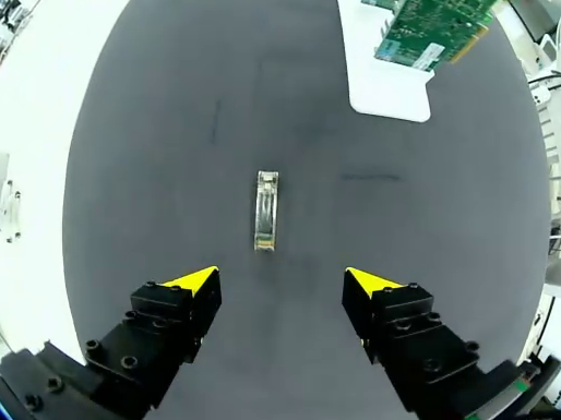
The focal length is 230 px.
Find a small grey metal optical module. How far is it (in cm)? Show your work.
Position in the image: (266, 210)
Edges: (264, 250), (268, 172)
Apparent size = √((268 - 264)² + (250 - 172)²) = 78 px
Physical size ≈ 5.7 cm
Depth = focal length × physical size / apparent size = 230 × 5.7 / 78 = 16.8 cm
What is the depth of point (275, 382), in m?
0.147
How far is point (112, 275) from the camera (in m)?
0.155
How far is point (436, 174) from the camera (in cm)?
17.7
